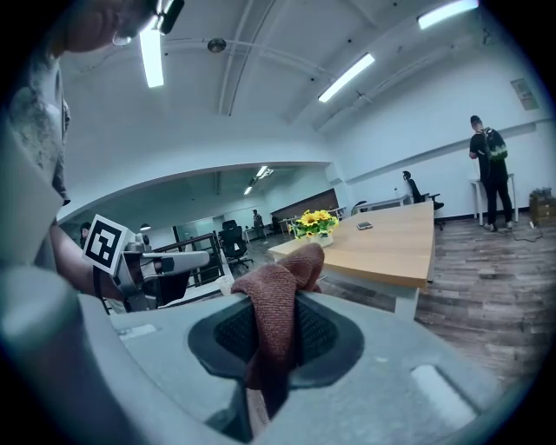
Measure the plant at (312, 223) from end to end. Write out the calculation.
Actual size ≈ 20.6 cm
Edges: (294, 225), (338, 222)
Apparent size = √((338 − 294)² + (225 − 222)²) = 44 px
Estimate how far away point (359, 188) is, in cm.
327.3
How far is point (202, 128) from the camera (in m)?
1.987
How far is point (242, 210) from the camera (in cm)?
565.7
